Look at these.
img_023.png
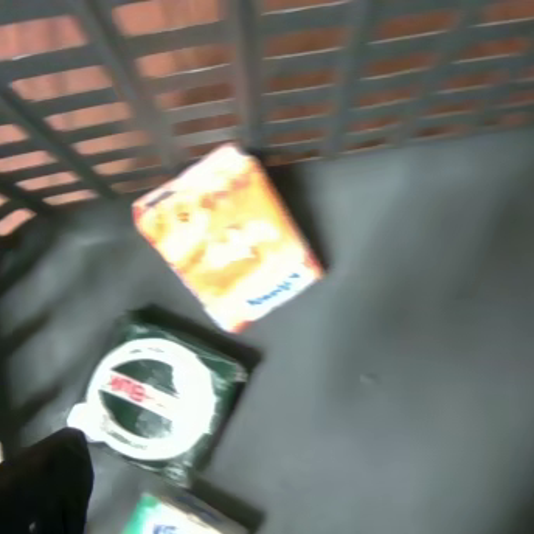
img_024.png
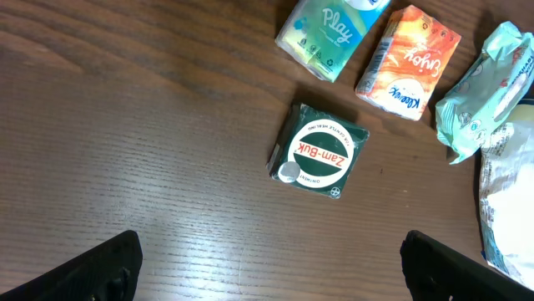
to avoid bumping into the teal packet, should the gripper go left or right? left
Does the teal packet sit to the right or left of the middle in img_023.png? left
